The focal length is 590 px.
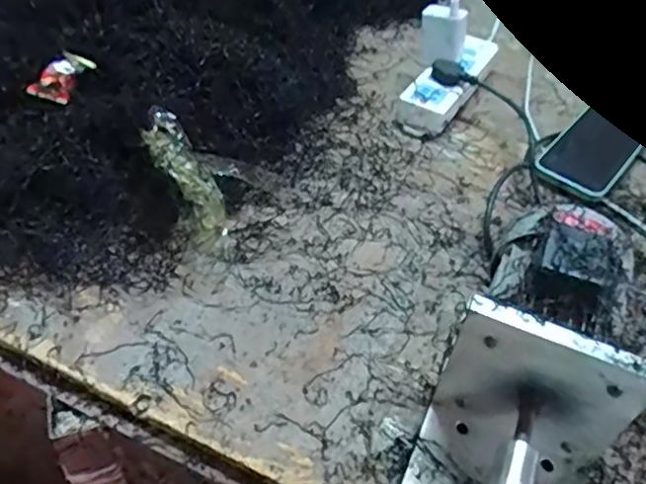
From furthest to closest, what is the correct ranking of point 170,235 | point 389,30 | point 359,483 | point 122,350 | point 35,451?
point 35,451 → point 389,30 → point 170,235 → point 122,350 → point 359,483

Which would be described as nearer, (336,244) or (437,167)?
(336,244)

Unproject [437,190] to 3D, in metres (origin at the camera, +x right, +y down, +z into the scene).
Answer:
(0.119, -0.054, 0.615)

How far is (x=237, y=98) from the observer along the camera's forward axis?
598 millimetres

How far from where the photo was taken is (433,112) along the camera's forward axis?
26.02 inches

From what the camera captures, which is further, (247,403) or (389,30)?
(389,30)

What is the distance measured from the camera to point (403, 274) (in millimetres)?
532

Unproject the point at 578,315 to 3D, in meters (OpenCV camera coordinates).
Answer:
(0.162, 0.047, 0.375)

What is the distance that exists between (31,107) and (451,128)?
443mm

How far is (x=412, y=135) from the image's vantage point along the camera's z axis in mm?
675

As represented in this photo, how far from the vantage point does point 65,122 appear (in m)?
0.534

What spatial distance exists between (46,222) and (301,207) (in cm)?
22.7

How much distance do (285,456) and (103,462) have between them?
164mm

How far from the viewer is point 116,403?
432 mm

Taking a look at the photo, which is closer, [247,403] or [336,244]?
[247,403]

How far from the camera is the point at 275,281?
51.3 centimetres

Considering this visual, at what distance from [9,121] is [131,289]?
0.202 metres

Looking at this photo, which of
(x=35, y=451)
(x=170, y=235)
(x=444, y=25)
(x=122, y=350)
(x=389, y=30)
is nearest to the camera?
(x=122, y=350)

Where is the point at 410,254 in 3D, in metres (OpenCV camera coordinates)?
(0.081, 0.011, 0.548)

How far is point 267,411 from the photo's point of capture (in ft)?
1.412

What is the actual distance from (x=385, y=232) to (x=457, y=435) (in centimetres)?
21.0

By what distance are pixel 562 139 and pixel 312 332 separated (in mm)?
380

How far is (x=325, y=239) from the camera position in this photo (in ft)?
1.807
